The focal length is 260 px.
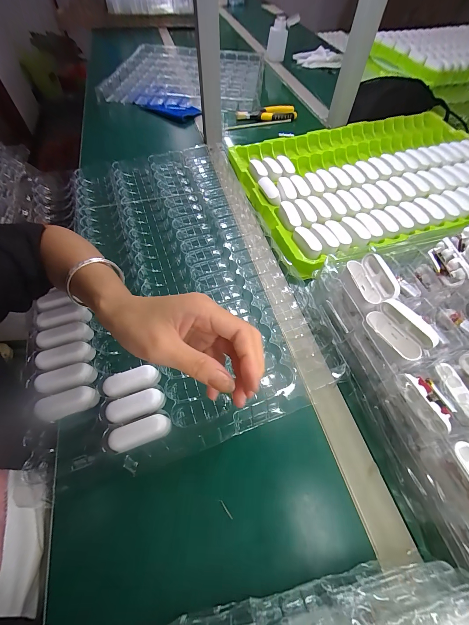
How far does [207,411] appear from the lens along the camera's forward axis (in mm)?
315

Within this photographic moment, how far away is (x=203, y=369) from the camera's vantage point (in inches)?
7.68

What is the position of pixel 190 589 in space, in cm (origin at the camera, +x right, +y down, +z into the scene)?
(-3.9, 24.9, 23.4)

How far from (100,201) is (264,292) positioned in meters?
0.380

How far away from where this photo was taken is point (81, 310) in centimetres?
36.3

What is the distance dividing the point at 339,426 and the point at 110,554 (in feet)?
0.875

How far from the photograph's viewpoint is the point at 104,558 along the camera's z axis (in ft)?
0.802

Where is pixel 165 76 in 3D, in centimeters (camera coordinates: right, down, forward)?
(-22.5, -76.8, 84.6)

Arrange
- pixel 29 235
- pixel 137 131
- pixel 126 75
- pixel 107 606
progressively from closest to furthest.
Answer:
pixel 107 606, pixel 29 235, pixel 137 131, pixel 126 75

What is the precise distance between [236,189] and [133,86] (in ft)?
1.822

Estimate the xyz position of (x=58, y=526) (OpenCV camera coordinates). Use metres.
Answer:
(-0.172, 0.208, 0.254)

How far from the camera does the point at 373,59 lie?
79.4 centimetres

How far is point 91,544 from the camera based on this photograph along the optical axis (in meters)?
0.249

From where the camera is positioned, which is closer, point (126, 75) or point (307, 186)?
point (307, 186)

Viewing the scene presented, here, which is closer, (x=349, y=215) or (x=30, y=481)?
(x=30, y=481)

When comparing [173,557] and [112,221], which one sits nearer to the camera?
[173,557]

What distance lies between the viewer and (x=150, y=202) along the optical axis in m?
0.530

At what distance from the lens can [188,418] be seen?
1.023ft

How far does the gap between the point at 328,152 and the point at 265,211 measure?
0.882 ft

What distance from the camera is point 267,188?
0.498 meters

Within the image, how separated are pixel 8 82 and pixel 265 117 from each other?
2224mm

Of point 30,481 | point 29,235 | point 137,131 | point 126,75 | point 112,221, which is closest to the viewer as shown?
point 30,481

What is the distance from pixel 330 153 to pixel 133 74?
71.8cm
